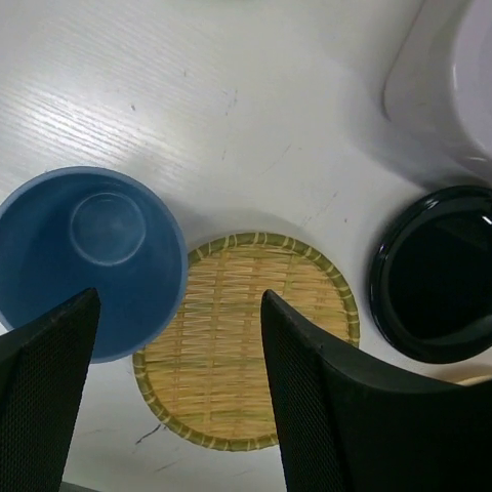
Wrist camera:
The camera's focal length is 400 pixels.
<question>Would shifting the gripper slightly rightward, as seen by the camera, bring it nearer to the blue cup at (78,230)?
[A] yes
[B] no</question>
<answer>B</answer>
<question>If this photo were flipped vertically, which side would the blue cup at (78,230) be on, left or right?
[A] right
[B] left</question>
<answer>B</answer>
